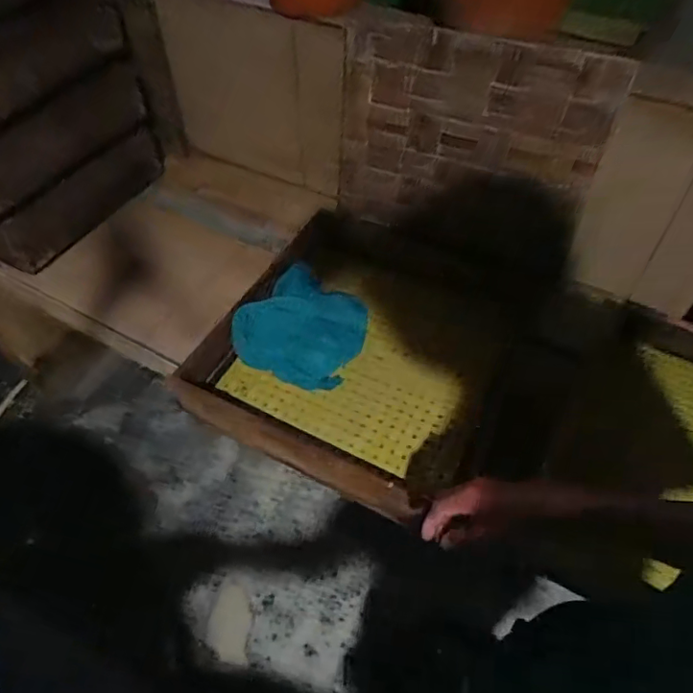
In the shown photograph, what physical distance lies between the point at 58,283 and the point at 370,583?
1047 millimetres

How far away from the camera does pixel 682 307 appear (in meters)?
1.130

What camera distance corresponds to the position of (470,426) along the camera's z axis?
972 millimetres

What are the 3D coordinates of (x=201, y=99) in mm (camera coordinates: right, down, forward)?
(-350, -596, 1343)

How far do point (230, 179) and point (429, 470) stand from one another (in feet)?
2.945

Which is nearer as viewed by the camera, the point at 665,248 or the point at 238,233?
the point at 665,248

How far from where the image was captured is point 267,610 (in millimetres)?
1417

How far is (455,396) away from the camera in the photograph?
98.1 cm

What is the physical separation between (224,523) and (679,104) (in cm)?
141.2

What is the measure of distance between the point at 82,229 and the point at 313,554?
1115 mm

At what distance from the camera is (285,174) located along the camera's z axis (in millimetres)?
1423

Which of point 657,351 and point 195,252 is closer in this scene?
point 657,351

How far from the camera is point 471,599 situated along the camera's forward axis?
143.3 centimetres

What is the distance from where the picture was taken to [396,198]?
108.5 centimetres

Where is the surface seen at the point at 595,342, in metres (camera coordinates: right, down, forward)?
(0.468, -0.008, 1.046)

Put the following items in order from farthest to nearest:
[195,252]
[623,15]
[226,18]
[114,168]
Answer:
1. [114,168]
2. [195,252]
3. [226,18]
4. [623,15]

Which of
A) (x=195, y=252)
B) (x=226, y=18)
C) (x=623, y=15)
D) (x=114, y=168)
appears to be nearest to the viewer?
(x=623, y=15)

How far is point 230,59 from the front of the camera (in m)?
1.195

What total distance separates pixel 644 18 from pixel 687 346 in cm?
60.0

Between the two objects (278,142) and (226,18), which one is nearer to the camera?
(226,18)

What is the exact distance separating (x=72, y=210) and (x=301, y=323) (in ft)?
3.012

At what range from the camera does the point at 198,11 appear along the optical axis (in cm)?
110.1

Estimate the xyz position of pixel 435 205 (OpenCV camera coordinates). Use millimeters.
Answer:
(170, -270, 1069)
